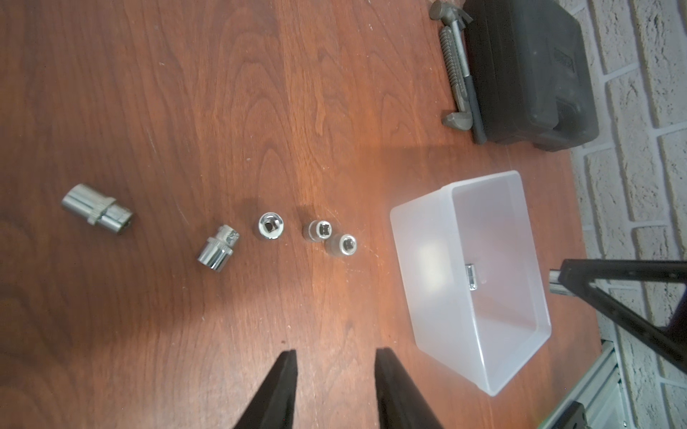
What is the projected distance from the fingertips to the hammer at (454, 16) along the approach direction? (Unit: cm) 31.5 cm
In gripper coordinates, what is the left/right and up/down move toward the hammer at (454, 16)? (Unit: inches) Right by 5.7 in, up by 6.5 in
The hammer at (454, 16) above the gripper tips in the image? Yes
